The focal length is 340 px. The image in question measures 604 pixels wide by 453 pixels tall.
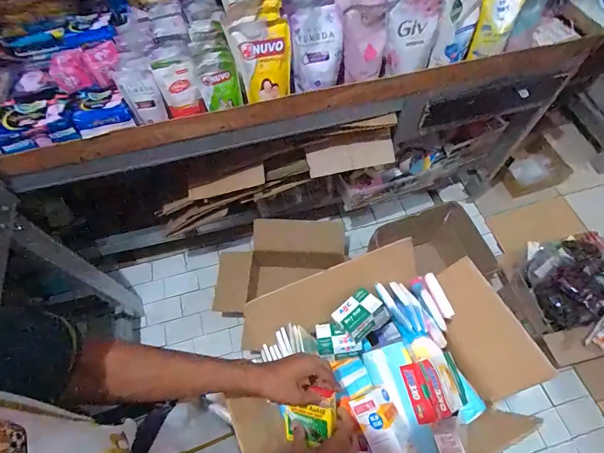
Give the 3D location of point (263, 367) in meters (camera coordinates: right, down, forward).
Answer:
(-0.059, 0.216, 0.524)

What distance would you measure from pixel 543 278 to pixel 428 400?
87.1 cm

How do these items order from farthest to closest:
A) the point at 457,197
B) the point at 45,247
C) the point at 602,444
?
the point at 457,197 > the point at 602,444 > the point at 45,247

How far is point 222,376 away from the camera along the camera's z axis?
0.482 m

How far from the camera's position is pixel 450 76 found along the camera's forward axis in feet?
3.010

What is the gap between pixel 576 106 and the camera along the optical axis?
5.488ft

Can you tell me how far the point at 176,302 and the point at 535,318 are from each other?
4.454 feet

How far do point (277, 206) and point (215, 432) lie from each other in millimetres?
874

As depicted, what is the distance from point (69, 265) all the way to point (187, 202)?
1.238 feet

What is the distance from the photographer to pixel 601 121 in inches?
63.69

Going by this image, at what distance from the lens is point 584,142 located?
169.2 centimetres

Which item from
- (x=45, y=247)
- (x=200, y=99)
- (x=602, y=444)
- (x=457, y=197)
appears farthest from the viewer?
(x=457, y=197)

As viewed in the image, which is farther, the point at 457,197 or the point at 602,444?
the point at 457,197

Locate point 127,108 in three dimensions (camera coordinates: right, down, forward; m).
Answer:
(-0.407, -0.275, 0.800)

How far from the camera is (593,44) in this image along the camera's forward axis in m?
0.949

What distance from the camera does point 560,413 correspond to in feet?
3.897

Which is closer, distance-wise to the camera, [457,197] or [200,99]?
[200,99]

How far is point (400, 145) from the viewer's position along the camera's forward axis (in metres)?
1.217

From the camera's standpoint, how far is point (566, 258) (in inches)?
45.29

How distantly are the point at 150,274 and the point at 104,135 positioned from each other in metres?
0.846

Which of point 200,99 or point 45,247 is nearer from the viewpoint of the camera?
point 200,99

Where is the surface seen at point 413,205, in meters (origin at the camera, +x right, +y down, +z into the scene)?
(0.537, -0.101, 1.656)

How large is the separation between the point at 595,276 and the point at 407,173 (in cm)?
66.6
